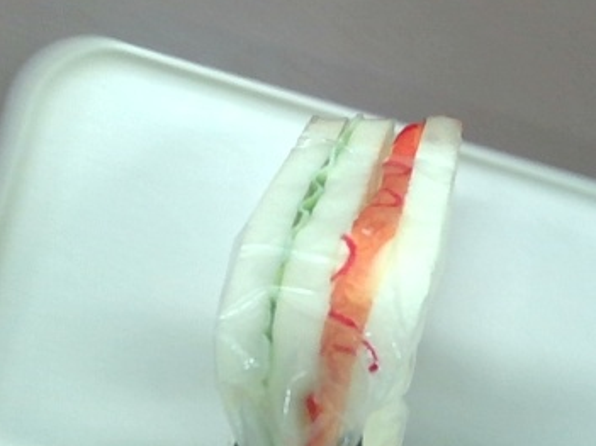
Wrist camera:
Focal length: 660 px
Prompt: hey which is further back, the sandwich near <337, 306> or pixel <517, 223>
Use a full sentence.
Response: Given the sandwich near <337, 306> and pixel <517, 223>, the farther one from the lens is pixel <517, 223>.

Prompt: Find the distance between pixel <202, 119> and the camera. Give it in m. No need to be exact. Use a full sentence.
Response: The distance between the lens and pixel <202, 119> is 0.28 m.

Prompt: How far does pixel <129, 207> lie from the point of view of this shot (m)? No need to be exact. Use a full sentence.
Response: Along the camera's viewing axis, pixel <129, 207> is 0.28 m out.

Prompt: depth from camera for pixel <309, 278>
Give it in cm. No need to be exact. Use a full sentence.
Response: Pixel <309, 278> appears at a camera distance of 13 cm.

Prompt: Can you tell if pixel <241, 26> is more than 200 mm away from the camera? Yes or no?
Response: Yes.

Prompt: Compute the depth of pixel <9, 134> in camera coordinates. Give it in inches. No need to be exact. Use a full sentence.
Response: From where the picture was taken, pixel <9, 134> is about 11 in away.

